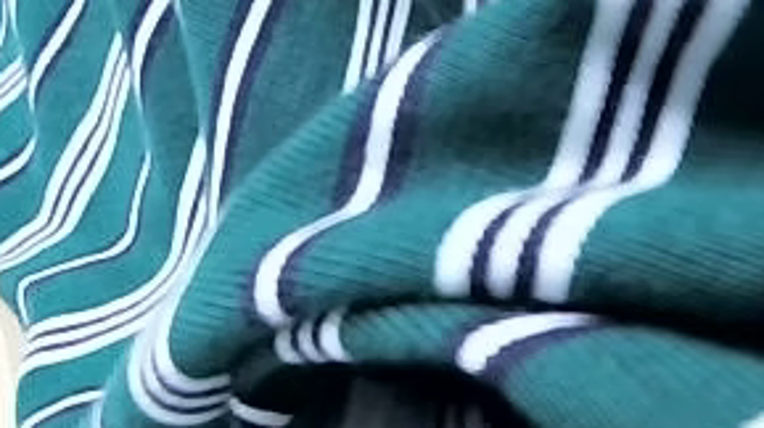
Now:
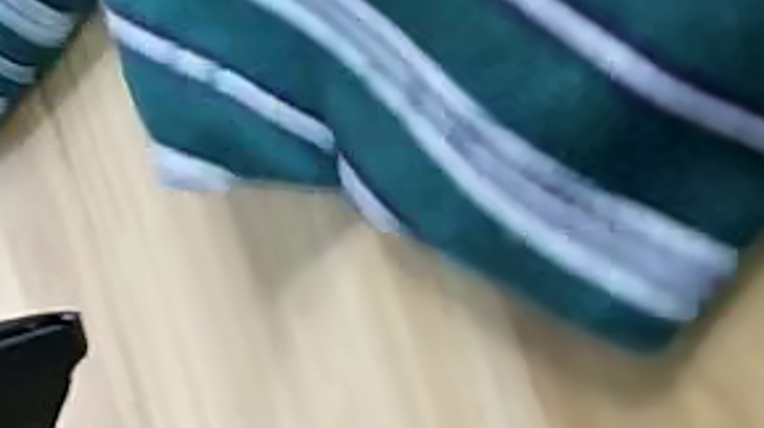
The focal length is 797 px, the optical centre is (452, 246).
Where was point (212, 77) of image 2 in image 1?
moved
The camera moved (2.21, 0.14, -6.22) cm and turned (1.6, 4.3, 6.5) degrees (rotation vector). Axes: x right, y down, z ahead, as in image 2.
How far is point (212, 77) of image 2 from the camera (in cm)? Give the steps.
Same point in image 1: it moved, so can't triangulate
Estimated depth ≈ 12.7 cm
